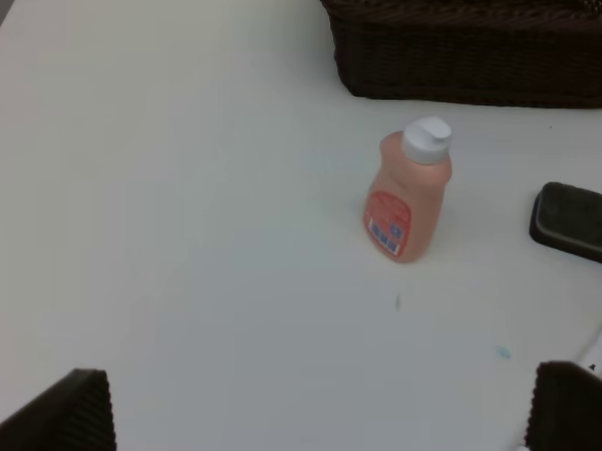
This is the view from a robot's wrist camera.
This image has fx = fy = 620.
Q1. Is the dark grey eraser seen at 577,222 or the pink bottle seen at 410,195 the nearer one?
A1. the pink bottle

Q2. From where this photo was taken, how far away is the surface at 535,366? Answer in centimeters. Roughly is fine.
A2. 39 cm

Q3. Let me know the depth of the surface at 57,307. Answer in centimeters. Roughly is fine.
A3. 39 cm

